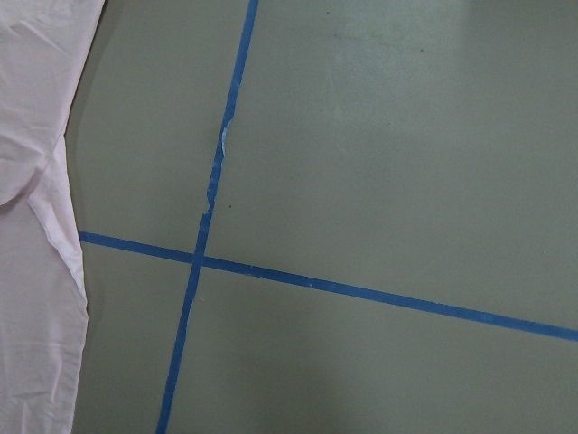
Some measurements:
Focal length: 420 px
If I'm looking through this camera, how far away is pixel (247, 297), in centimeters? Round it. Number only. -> 40
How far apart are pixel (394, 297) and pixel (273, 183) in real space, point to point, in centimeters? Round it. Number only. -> 16
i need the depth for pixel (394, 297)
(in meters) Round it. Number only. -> 0.40
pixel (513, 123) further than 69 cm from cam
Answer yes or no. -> no
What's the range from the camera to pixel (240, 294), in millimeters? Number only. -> 405
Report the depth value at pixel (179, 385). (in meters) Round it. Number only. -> 0.40
